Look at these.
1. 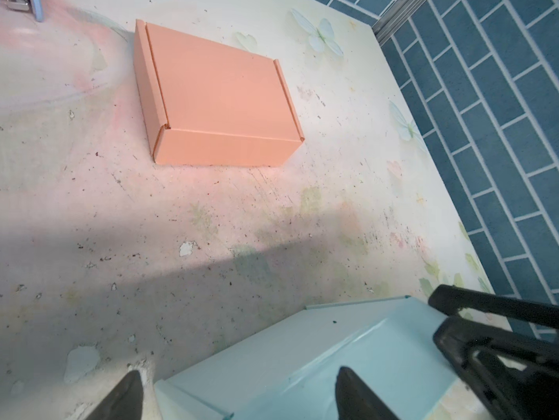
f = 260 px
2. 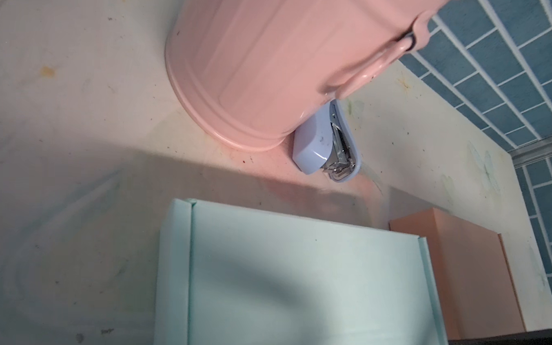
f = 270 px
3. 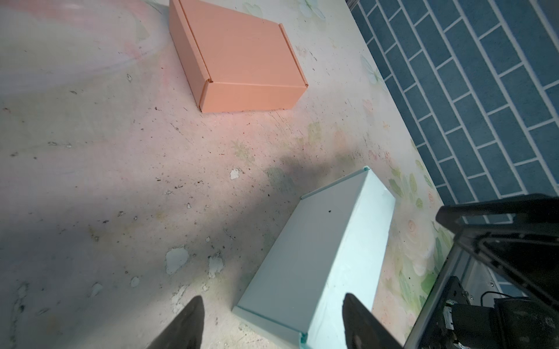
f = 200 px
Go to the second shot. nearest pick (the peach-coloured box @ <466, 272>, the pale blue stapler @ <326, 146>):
pale blue stapler
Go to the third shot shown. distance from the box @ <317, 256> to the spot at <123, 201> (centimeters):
17
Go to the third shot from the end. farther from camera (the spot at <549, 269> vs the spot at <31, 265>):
spot at <549, 269>
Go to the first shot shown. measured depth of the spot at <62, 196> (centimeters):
17
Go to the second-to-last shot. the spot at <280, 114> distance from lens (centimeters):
15
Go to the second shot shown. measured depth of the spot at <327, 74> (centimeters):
13
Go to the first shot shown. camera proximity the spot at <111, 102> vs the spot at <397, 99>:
spot at <111, 102>
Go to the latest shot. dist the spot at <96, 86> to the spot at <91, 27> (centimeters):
6
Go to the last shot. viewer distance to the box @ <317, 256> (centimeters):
15
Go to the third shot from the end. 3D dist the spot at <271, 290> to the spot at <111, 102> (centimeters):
22
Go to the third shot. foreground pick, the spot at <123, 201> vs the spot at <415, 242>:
spot at <123, 201>
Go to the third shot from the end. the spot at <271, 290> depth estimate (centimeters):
25
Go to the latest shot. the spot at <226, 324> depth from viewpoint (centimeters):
18
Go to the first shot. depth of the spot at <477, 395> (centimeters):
13
